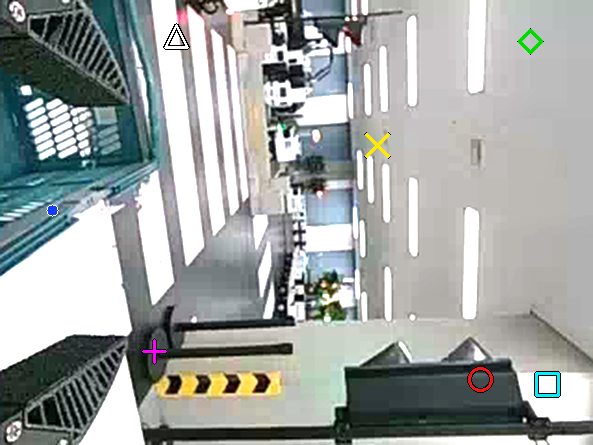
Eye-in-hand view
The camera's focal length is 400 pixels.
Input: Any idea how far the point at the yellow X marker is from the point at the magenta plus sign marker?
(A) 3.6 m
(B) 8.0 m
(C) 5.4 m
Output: (B) 8.0 m
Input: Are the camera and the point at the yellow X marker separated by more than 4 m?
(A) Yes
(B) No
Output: (A) Yes
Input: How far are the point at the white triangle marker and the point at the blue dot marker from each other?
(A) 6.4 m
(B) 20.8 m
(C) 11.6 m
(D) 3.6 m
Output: (D) 3.6 m
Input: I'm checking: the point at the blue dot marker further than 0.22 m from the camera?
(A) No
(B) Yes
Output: (B) Yes
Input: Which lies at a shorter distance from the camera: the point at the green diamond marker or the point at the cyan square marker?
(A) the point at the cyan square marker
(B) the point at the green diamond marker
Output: (A) the point at the cyan square marker
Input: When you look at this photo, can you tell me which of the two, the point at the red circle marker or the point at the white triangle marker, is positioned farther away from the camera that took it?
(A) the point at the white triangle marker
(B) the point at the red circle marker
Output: (A) the point at the white triangle marker
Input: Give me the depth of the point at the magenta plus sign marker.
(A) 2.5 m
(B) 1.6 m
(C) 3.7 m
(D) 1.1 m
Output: (A) 2.5 m
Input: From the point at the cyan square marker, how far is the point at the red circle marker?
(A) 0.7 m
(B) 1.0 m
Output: (B) 1.0 m
